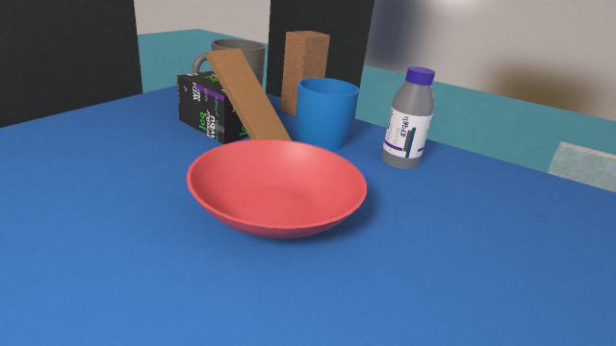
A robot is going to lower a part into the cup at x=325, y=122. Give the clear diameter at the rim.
0.070m
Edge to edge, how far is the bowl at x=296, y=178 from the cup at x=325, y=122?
0.065m
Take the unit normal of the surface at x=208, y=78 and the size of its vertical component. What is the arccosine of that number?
0 degrees
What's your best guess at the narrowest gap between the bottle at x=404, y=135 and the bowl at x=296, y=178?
0.096m
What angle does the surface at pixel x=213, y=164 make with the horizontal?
55 degrees
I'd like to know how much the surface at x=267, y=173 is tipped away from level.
36 degrees
